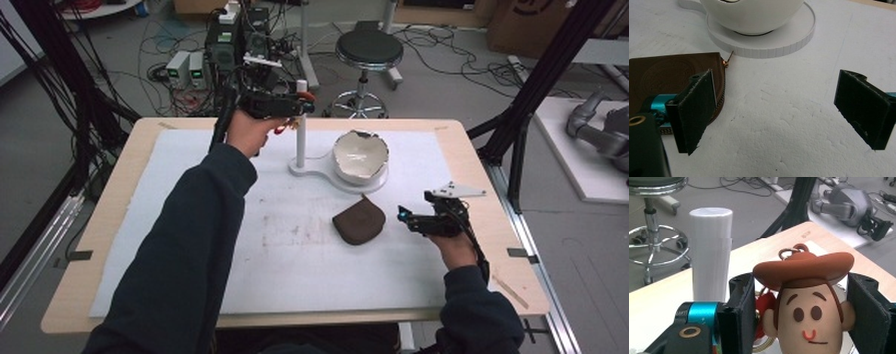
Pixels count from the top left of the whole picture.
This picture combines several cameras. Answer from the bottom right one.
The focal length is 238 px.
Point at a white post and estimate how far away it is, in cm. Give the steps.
Pixel: (711, 251)
Opposite edges: (691, 254), (730, 254)
Span in pixels = 730 - 691 = 39 px
True span: about 2.0 cm
Depth = focal length * true span / span in pixels = 238 * 2.0 / 39 = 12.2 cm
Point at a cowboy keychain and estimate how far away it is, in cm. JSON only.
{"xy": [809, 323], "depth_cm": 9.5}
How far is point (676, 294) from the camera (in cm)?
38.8
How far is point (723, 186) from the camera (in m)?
1.972
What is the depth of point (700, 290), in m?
0.143
